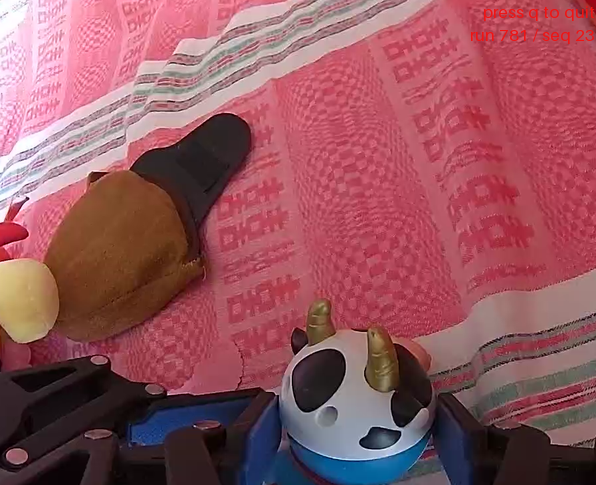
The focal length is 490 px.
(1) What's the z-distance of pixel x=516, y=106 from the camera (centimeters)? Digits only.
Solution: 19.8
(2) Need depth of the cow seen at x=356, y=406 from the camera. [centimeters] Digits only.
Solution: 11.5
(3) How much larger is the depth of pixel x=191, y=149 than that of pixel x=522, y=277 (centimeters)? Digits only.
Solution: 11.5
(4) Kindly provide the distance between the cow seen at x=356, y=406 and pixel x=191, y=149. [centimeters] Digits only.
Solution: 20.3
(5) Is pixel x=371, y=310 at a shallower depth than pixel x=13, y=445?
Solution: no
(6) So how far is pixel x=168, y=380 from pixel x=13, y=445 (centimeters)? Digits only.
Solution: 10.2
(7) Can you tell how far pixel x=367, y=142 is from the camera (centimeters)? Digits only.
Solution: 22.9
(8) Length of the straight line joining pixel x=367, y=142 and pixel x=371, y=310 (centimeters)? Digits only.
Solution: 8.3
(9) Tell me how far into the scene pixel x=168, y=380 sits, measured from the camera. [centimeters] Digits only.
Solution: 22.4
